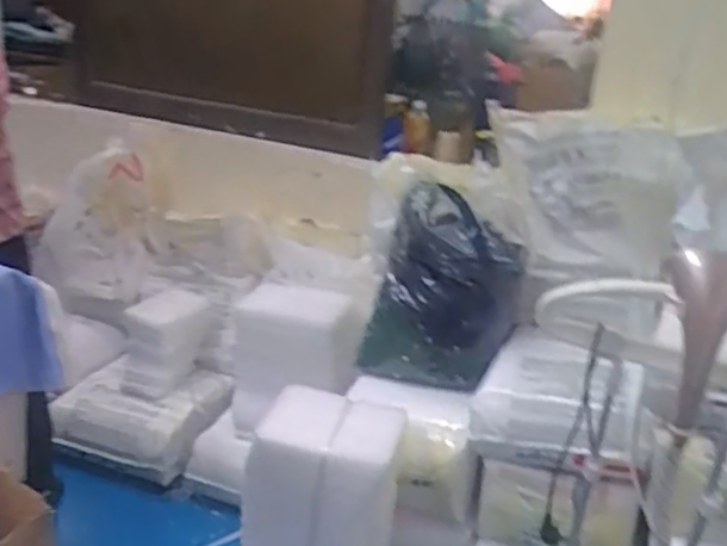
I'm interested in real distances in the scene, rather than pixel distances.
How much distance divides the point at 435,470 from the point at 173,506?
2.438 ft

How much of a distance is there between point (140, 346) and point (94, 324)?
0.249 meters

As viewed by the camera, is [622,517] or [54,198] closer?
[622,517]

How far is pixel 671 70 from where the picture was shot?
1.603 meters

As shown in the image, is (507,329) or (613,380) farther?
(507,329)

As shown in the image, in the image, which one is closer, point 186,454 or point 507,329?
point 507,329

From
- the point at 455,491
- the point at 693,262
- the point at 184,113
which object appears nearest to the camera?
the point at 693,262

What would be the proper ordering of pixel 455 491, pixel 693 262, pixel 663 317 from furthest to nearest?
1. pixel 455 491
2. pixel 663 317
3. pixel 693 262

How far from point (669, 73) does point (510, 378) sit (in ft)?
2.525

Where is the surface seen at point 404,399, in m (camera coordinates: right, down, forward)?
(0.097, 0.298, 1.687)

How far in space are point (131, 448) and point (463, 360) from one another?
3.017 feet

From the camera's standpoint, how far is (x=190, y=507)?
1876 millimetres

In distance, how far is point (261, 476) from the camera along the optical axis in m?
1.417

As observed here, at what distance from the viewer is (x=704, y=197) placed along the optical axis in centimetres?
140.1

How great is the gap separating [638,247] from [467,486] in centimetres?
66.9

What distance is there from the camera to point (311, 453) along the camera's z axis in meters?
1.316

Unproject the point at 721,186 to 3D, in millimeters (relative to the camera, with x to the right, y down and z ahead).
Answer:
(694, -167, 1391)

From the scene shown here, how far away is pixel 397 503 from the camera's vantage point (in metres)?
1.665

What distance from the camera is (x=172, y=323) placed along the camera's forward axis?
1.990 meters

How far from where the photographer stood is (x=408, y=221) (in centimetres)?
173.3

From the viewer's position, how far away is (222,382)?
205.8 centimetres

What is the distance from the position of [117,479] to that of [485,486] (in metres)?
0.999

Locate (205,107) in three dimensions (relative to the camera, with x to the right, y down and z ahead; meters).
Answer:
(-0.449, -0.470, 2.044)
